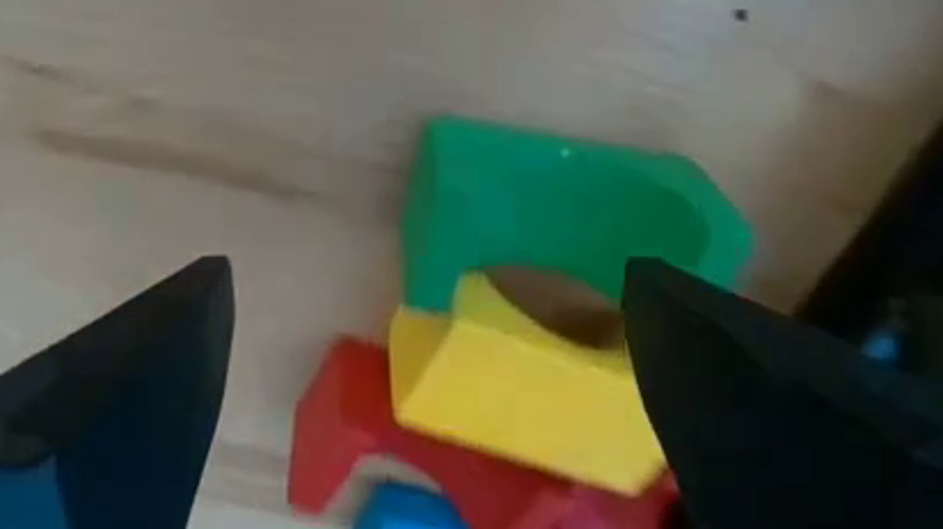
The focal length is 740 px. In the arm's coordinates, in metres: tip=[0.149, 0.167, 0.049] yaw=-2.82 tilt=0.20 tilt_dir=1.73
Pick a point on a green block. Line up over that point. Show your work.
Green block: pixel (529, 198)
Spot straight below the gripper: (429, 162)
Gap right in the picture ≈ 0.019 m
Gap up in the picture ≈ -0.005 m
Picture right, in the arm's axes = (cos(yaw), sin(yaw)) = (cos(-2.82), sin(-2.82)) = (-0.949, -0.316)
Picture up, in the arm's axes = (-sin(yaw), cos(yaw)) = (0.316, -0.949)
Move = gap right × picture right + gap up × picture up = 0.019 × (-0.949, -0.316) + (-0.005) × (0.316, -0.949) = (-0.020, -0.001) m
New position = tip + move = (0.149, 0.167) + (-0.020, -0.001) = (0.129, 0.166) m
Distance to move = √((-0.020)² + (-0.001)²) = 0.02002 m
Lined up to begin with (within 0.02 m)? 0.02002 ≥ 0.02, so no
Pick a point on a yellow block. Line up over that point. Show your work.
Yellow block: pixel (522, 395)
Spot straight below the gripper: (429, 162)
Gap right in the picture ≈ 0.020 m
Gap up in the picture ≈ -0.045 m
Picture right, in the arm's axes = (cos(yaw), sin(yaw)) = (cos(-2.82), sin(-2.82)) = (-0.949, -0.316)
Picture up, in the arm's axes = (-sin(yaw), cos(yaw)) = (0.316, -0.949)
Move = gap right × picture right + gap up × picture up = 0.020 × (-0.949, -0.316) + (-0.045) × (0.316, -0.949) = (-0.033, 0.036) m
New position = tip + move = (0.149, 0.167) + (-0.033, 0.036) = (0.116, 0.203) m
Distance to move = √((-0.033)² + 0.036²) = 0.049 m
Lined up to begin with (within 0.02 m)? 0.049 ≥ 0.02, so no
